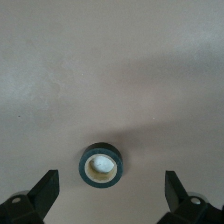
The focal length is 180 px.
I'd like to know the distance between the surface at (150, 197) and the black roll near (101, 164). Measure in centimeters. approx. 8.3 cm
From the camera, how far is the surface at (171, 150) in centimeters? approx. 22.6 cm
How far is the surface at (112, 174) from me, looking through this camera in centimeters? approx. 22.2 cm
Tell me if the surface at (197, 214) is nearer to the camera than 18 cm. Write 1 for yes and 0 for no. 1
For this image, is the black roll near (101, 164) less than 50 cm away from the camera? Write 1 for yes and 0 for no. 1
